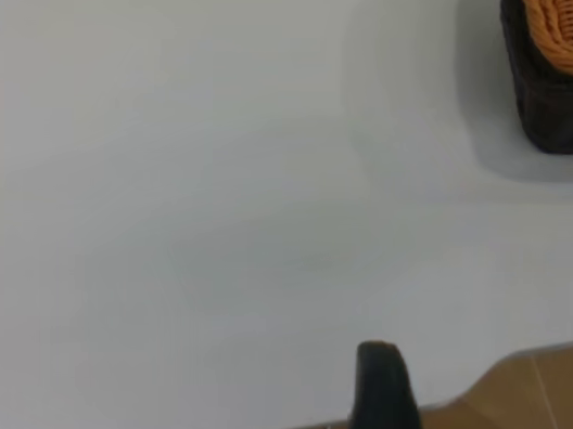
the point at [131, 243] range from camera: 20in
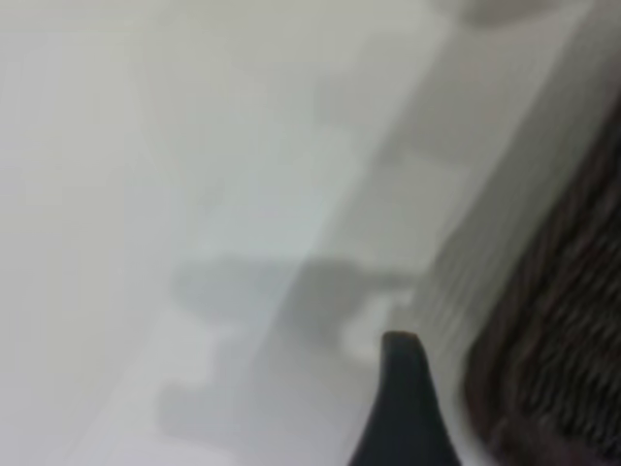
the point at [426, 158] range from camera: 13in
